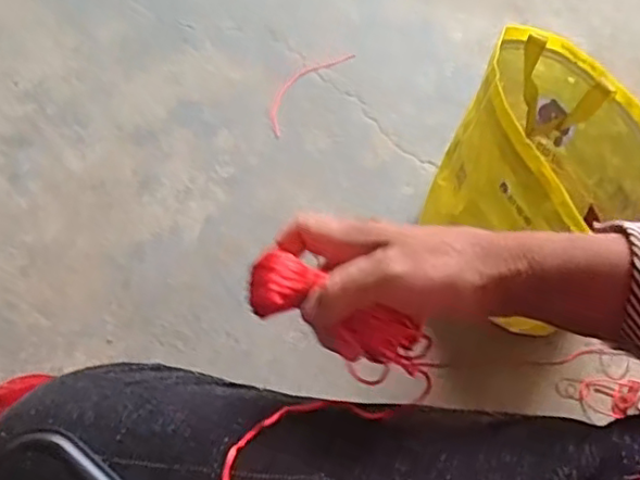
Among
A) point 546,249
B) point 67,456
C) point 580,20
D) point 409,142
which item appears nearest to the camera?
point 67,456

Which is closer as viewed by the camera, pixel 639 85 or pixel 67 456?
pixel 67 456

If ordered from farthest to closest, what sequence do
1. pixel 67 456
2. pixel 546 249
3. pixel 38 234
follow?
pixel 38 234 > pixel 546 249 > pixel 67 456

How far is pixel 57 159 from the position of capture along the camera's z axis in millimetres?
954

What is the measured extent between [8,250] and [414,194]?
1.806 feet

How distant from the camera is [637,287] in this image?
0.36 m

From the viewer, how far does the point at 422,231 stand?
375mm

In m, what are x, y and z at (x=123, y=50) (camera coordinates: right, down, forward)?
(-0.314, -0.303, 1.070)

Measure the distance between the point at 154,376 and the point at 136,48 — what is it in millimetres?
770

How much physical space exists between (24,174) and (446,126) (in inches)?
24.06

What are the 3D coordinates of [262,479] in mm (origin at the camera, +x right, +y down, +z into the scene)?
(-31, 130, 364)

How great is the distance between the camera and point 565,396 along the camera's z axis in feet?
2.68

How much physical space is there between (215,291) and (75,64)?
0.46 m

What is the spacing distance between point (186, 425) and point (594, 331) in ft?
0.80

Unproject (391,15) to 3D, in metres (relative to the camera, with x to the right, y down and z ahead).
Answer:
(0.119, -0.371, 1.110)

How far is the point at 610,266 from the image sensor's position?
1.182 feet

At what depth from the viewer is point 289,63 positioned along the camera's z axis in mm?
1068

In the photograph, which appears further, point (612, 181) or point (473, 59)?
point (473, 59)

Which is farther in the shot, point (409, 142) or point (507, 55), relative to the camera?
point (409, 142)

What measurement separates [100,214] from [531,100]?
1.914ft

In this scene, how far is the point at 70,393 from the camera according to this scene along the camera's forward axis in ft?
1.41

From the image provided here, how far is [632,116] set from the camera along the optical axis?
28.63 inches

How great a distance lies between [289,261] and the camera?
38.7 cm
